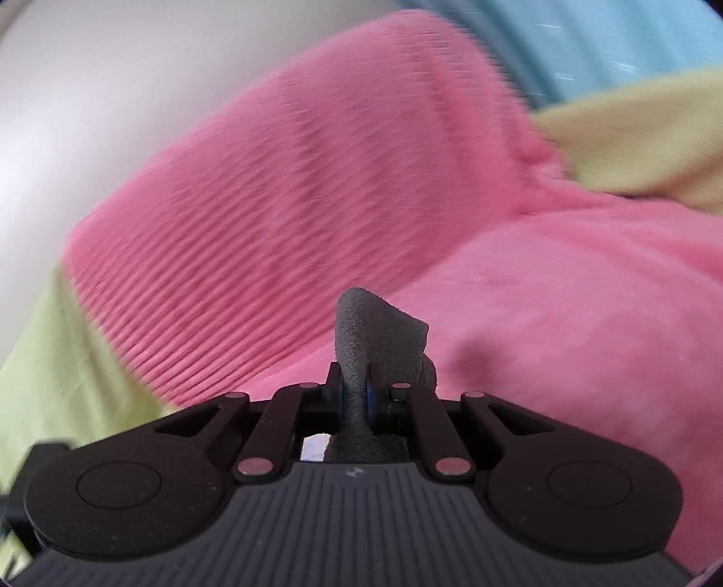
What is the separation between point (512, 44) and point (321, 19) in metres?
0.420

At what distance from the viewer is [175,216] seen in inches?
18.21

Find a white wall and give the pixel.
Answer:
[68,113]

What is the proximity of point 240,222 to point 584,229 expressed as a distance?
18.20 inches

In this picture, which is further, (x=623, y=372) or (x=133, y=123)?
(x=133, y=123)

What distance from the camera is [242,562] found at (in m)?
0.032

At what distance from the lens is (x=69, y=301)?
0.500 m

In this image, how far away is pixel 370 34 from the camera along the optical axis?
0.460 metres

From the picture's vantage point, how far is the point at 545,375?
215 millimetres

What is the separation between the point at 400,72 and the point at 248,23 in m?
0.412

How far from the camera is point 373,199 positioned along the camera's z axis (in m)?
0.487

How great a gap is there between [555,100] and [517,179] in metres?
0.186

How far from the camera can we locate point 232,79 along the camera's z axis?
583mm

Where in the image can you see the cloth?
(371,329)

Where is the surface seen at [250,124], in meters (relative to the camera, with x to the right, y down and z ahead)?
(-0.163, -0.255, 0.464)

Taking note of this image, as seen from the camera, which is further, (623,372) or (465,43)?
(465,43)

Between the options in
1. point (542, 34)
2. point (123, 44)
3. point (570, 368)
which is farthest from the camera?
point (123, 44)

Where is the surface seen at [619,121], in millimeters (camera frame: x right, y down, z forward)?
(316, -200, 273)

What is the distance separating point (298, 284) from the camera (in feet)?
1.636
